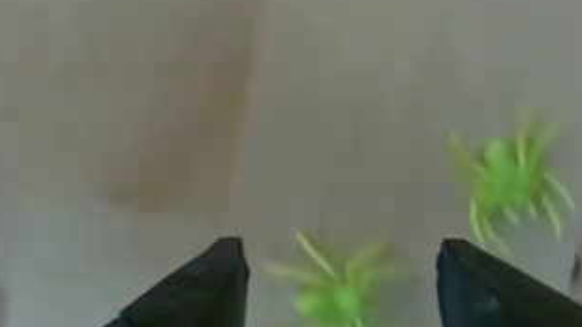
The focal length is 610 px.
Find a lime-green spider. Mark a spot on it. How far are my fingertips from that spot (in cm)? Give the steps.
Where the fingertips would meet: at (349, 272), depth ≈ 11.0 cm
Lime-green spider: at (517, 188), depth ≈ 15.6 cm
Ahead = object depth - fingertip depth = 15.6 - 11.0 = 4.6 cm
Right of the fingertips ≈ 4.7 cm
Down from the fingertips ≈ -1.3 cm
Total distance = √(ahead² + right² + down²) = √(4.6² + 4.7² + (-1.3)²) = 6.7 cm
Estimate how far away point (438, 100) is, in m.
0.15
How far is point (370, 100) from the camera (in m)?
0.15
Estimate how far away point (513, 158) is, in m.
0.15
